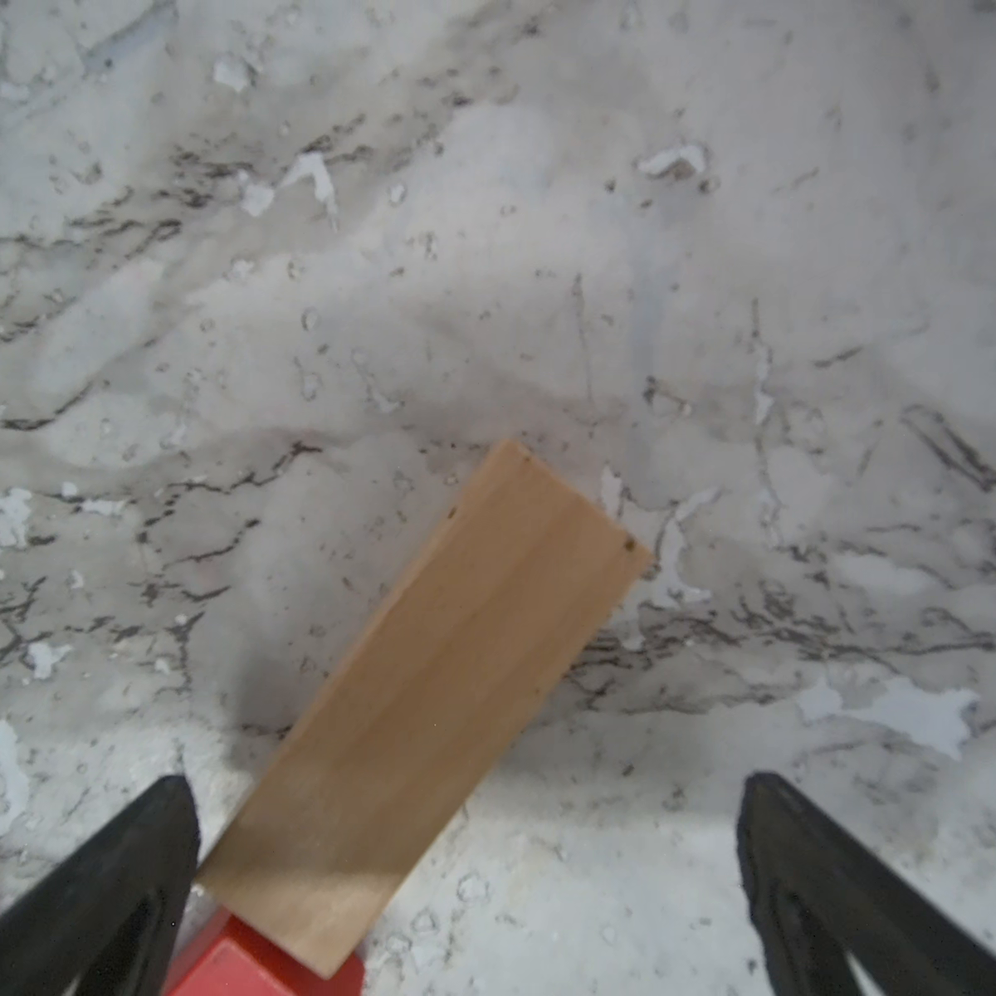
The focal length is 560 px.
Input: Is the red bar at (246,964) on the gripper's right or left side? Tell me briefly.
Output: Pretty sure it's left.
